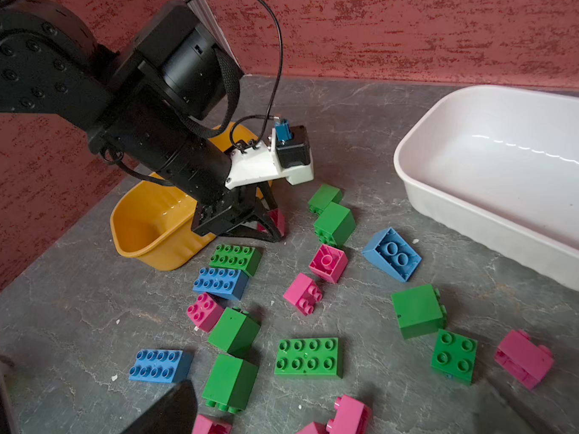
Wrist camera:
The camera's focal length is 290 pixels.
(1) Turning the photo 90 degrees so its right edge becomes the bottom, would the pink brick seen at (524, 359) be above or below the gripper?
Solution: below
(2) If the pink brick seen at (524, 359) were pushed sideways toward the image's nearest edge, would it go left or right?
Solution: right
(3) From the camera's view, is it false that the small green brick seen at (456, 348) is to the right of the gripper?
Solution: no
